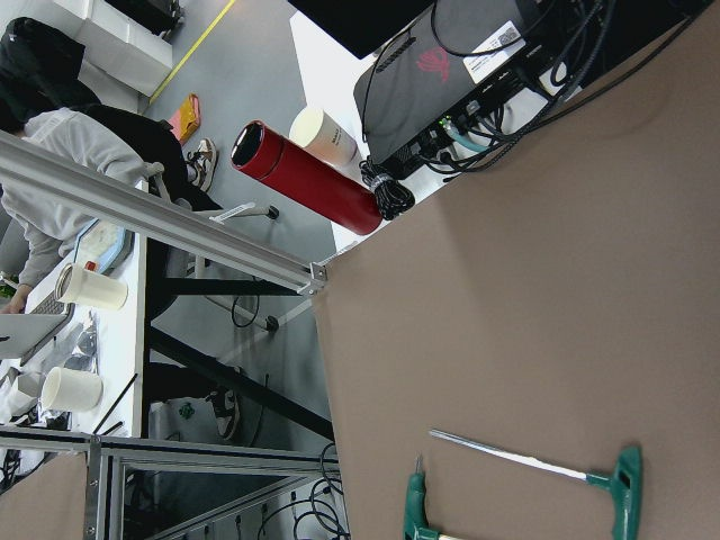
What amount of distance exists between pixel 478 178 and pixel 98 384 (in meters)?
0.987

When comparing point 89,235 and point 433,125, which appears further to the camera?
point 89,235

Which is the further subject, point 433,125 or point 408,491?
point 433,125

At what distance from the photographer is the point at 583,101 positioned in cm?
50.7

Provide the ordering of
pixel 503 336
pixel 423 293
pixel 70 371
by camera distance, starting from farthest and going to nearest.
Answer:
1. pixel 70 371
2. pixel 423 293
3. pixel 503 336

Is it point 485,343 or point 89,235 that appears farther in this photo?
point 89,235

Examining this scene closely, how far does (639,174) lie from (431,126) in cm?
24.3

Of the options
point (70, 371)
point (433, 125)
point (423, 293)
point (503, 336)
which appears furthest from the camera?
point (70, 371)

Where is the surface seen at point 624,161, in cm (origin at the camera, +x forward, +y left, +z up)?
(46.8, -23.6, 10.0)

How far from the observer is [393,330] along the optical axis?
585mm

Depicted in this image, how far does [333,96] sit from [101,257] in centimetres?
84.5

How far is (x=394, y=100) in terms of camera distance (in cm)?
67.2

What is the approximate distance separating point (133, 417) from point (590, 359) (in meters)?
0.923

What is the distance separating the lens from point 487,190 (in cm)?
55.7

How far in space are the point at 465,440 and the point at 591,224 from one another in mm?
228

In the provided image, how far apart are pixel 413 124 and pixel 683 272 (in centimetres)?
34.4

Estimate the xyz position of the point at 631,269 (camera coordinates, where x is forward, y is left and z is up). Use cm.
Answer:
(43.5, -22.5, 0.3)

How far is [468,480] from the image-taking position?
47.2cm

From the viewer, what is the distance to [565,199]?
49.5 cm

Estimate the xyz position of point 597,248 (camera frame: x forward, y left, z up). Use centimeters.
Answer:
(46.0, -20.9, 2.2)

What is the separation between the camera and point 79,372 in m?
1.155

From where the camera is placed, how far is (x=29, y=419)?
1343 mm

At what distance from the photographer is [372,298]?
2.038 feet
